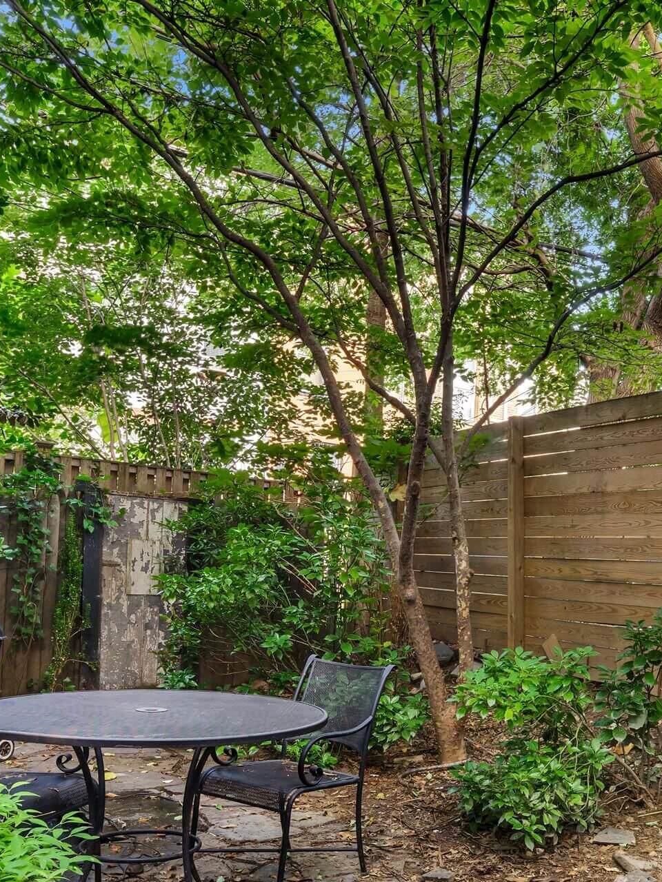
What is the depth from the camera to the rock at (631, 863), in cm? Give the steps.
Edges: (612, 856), (653, 869)
Actual size parallel to the image plane ~ 15.6 cm
Apparent size = sqrt((653 - 612)**2 + (869 - 856)**2) = 43 px
Focal length ~ 870 px
Distance from the camera = focal length * actual size / apparent size = 870 * 15.6 / 43 = 315.6 cm
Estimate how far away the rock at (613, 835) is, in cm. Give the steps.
Edges: (592, 836), (636, 839)
Actual size parallel to the image plane ~ 16.9 cm
Apparent size = sqrt((636 - 592)**2 + (839 - 836)**2) = 44 px
Distance from the camera = focal length * actual size / apparent size = 870 * 16.9 / 44 = 334.2 cm
